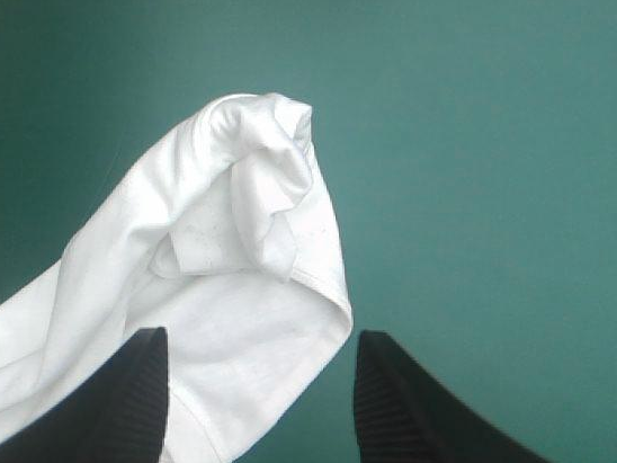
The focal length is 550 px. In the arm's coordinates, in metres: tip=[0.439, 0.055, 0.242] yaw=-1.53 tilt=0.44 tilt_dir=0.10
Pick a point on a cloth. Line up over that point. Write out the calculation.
Cloth: pixel (209, 246)
Where the gripper would land: (263, 312)
Gap right in the image ≈ -0.025 m
Gap up in the image ≈ 0.030 m
Image right, in the arm's axes = (cos(yaw), sin(yaw)) = (cos(-1.53), sin(-1.53)) = (0.041, -0.999)
Image up, in the arm's axes = (-sin(yaw), cos(yaw)) = (0.999, 0.041)
Move = gap right · image right + gap up · image up = -0.025 · (0.041, -0.999) + 0.030 · (0.999, 0.041) = (0.029, 0.026) m
Goal = tip + move = (0.439, 0.055) + (0.029, 0.026) = (0.468, 0.081) m
Distance to move = √(0.029² + 0.026²) = 0.039 m
Lined up already (within 0.02 m)? 0.039 ≥ 0.02, so no
